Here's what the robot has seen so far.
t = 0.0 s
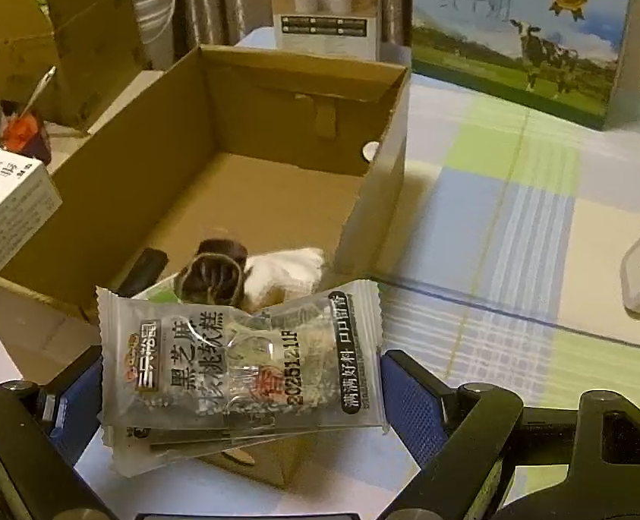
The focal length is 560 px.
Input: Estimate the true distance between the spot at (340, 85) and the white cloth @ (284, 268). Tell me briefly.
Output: Straight line: 19.5 cm.
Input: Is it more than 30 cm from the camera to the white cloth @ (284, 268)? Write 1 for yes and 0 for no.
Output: 1
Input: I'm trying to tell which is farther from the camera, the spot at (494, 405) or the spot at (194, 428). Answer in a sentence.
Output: The spot at (194, 428), it's more distant.
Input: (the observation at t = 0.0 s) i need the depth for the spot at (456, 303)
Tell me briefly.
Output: 45.6 cm.
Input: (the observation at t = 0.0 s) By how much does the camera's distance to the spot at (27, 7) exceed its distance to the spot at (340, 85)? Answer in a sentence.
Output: I'd say 53.5 cm.
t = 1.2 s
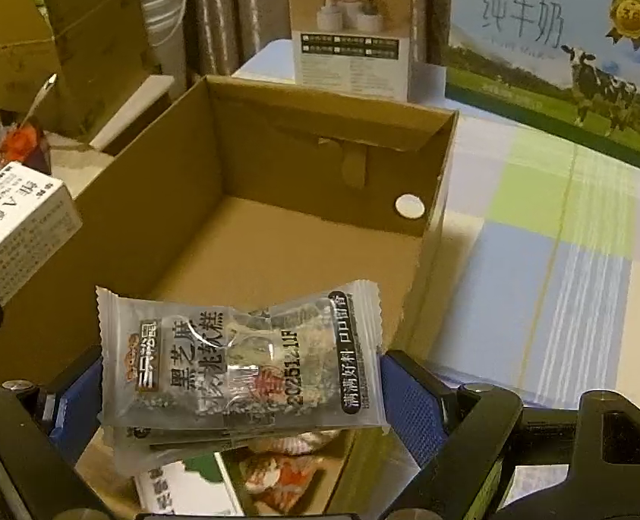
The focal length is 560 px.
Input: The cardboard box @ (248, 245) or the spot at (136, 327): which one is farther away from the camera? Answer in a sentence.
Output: The cardboard box @ (248, 245), it's more distant.
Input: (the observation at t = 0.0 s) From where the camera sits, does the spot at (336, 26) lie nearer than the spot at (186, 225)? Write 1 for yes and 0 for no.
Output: 0
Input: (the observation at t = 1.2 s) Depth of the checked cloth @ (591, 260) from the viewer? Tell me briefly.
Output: Somewhere near 46.7 cm.
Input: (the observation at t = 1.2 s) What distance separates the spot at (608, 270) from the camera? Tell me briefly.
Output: 45.8 cm or so.
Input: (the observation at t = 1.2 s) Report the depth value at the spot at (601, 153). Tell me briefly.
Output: About 57.5 cm.
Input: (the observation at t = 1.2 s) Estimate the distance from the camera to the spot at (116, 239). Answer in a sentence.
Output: It's roughly 38.8 cm from the lens.
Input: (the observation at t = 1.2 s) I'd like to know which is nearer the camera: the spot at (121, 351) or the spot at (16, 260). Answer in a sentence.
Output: The spot at (121, 351) sits closer.
